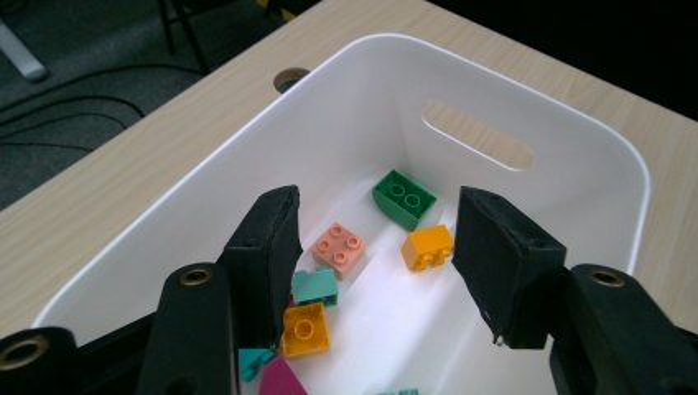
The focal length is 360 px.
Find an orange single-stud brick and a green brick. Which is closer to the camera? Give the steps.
Orange single-stud brick: pixel (305, 328), depth ~ 24.8 cm
Green brick: pixel (404, 196), depth ~ 31.1 cm
Depths: 24.8 < 31.1
Closer to the camera: orange single-stud brick
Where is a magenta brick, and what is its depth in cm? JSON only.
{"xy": [280, 379], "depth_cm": 22.0}
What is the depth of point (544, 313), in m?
0.073
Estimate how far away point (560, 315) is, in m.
0.070
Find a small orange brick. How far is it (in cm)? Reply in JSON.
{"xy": [427, 247], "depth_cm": 27.2}
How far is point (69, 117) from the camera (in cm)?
119.1
